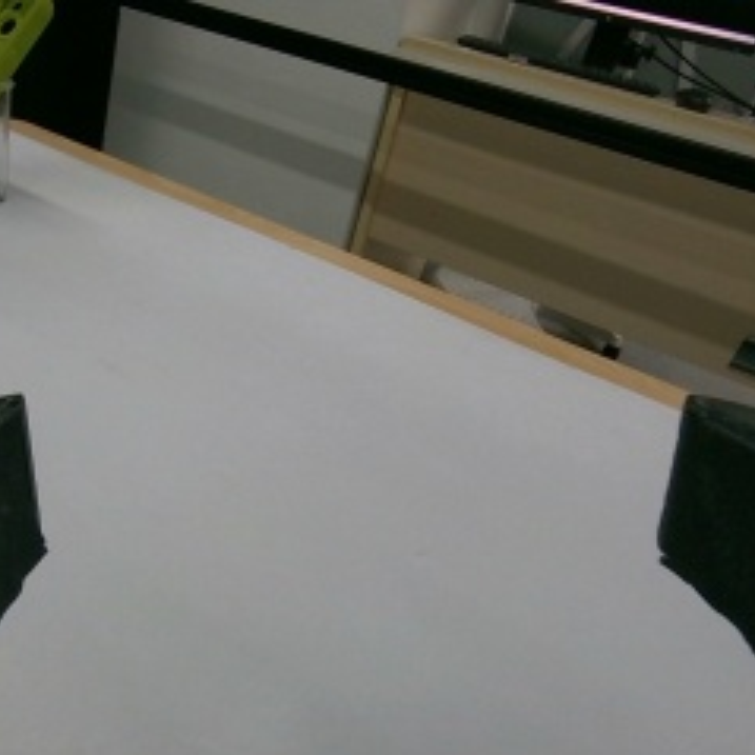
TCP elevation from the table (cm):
10
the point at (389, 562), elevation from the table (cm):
0
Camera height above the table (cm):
16
